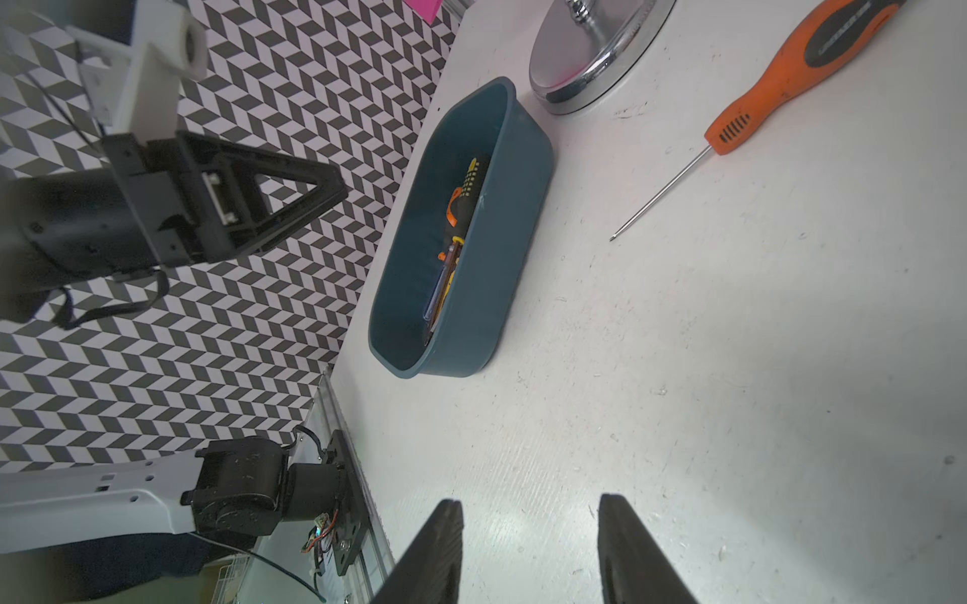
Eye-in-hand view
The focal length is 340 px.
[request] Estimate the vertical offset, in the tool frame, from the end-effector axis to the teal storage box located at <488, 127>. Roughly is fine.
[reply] In the tool frame, the up-or-down offset from the tool line to the teal storage box located at <488, 127> is 9 centimeters up.
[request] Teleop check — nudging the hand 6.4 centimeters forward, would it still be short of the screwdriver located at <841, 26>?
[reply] Yes
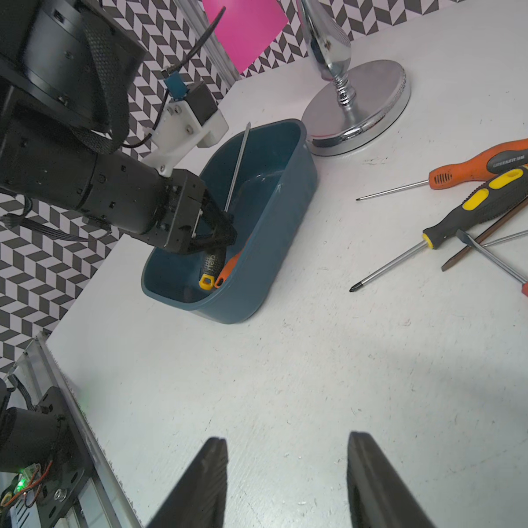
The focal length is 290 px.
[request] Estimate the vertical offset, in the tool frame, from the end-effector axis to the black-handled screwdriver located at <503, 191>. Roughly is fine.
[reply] In the tool frame, the up-or-down offset from the tool line to the black-handled screwdriver located at <503, 191> is 4 centimeters up.
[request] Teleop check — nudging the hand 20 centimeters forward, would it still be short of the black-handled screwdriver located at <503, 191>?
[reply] No
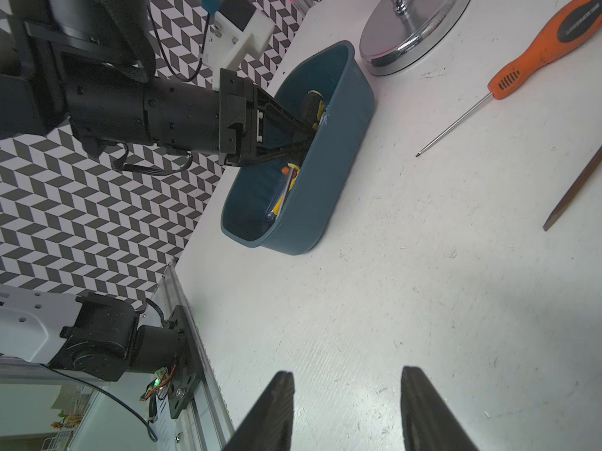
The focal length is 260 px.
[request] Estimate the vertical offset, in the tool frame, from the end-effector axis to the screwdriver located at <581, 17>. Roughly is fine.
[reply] In the tool frame, the up-or-down offset from the tool line to the screwdriver located at <581, 17> is 13 centimeters up.
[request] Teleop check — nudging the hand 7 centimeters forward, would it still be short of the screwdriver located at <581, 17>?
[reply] Yes
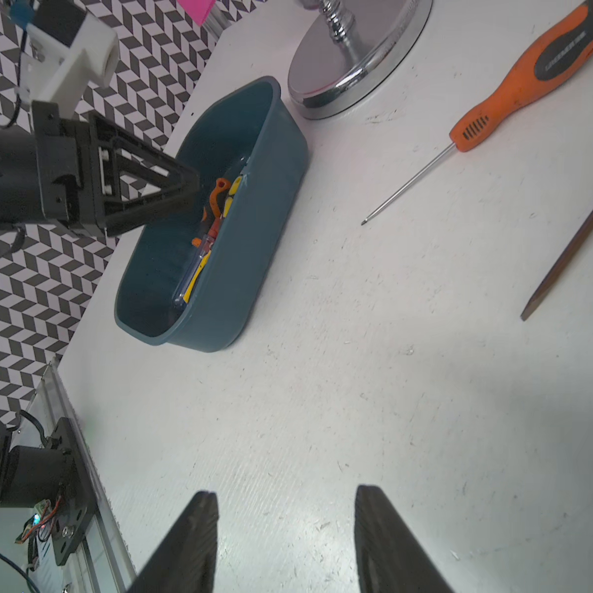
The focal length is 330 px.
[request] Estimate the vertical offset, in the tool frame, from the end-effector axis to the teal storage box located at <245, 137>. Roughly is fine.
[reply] In the tool frame, the up-or-down offset from the tool line to the teal storage box located at <245, 137> is 8 centimeters up.
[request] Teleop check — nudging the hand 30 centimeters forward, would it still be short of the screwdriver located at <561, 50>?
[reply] No
